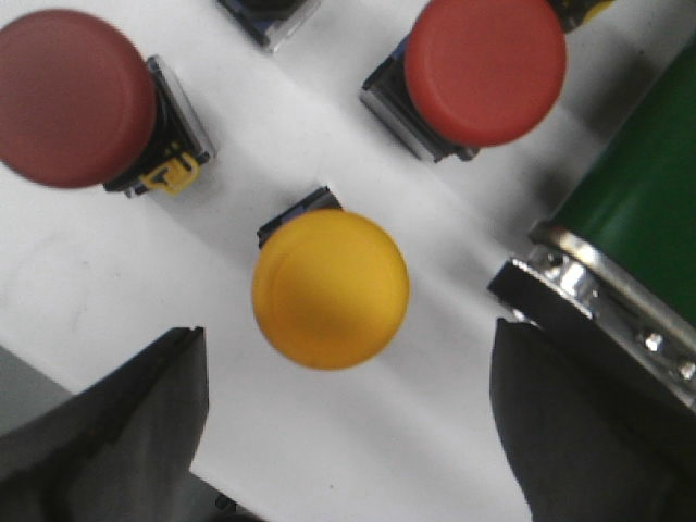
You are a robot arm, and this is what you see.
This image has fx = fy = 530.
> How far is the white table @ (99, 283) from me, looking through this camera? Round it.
19 centimeters.
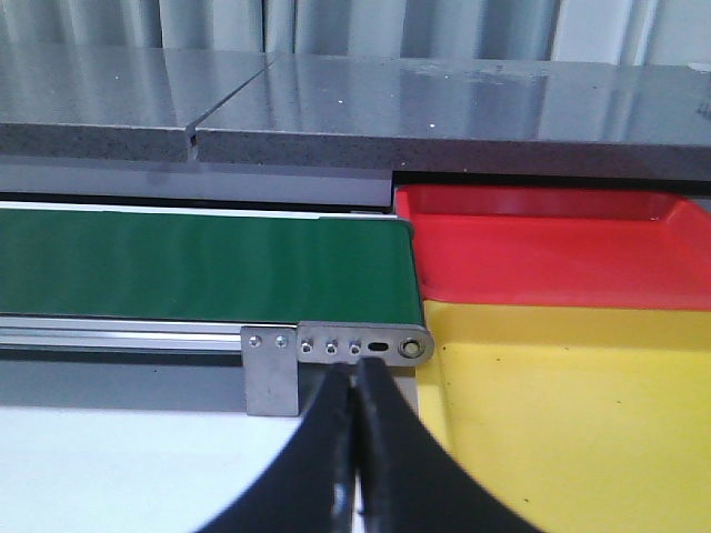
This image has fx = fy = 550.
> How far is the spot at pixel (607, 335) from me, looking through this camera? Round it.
41 centimeters.
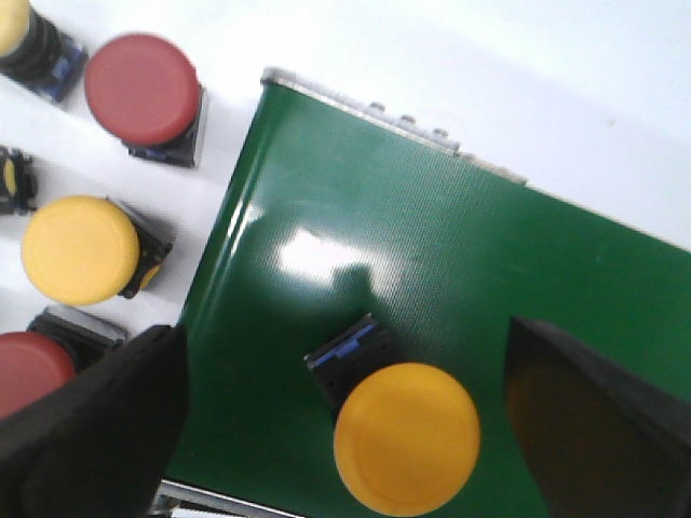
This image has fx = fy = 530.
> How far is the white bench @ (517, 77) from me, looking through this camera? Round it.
29 centimeters.
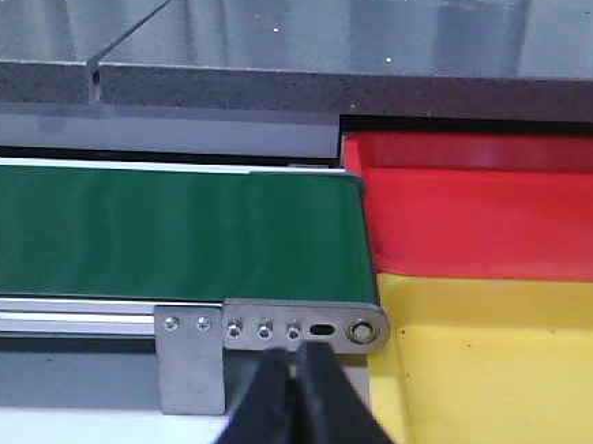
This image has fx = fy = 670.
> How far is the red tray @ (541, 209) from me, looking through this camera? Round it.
57 centimeters.
